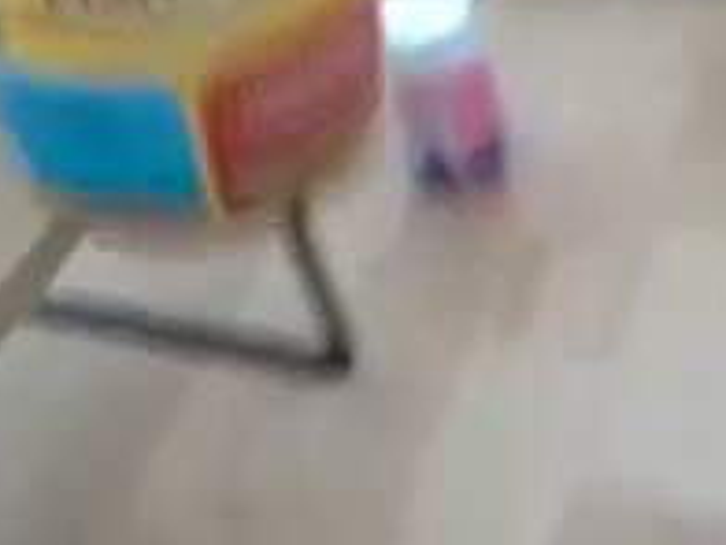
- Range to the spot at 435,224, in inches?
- Its depth is about 18.3 in.
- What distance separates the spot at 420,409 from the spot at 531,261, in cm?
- That's roughly 7.3 cm.
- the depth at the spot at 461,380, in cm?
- Roughly 40.7 cm from the viewpoint.
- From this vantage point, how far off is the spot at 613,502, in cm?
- Looks like 36.2 cm.
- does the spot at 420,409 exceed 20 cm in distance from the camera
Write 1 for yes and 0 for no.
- 1
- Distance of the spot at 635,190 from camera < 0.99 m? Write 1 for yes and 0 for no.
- 1
